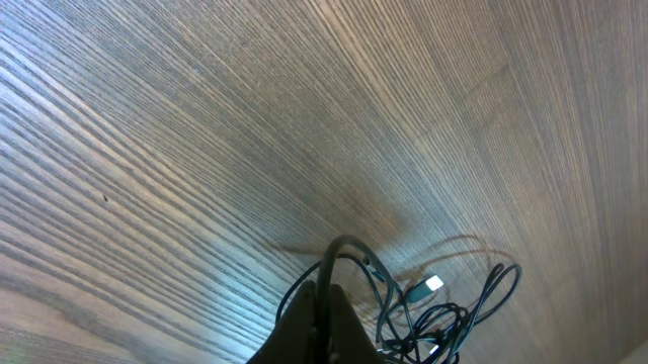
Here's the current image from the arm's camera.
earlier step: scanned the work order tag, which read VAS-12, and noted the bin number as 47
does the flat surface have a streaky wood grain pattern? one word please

yes

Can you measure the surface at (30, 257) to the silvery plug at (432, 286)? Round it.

34 centimeters

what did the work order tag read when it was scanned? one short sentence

the work order tag read VAS-12.

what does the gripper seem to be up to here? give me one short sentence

it seems to be picking up or handling a black cable.

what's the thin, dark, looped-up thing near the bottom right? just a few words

a bundled black cable

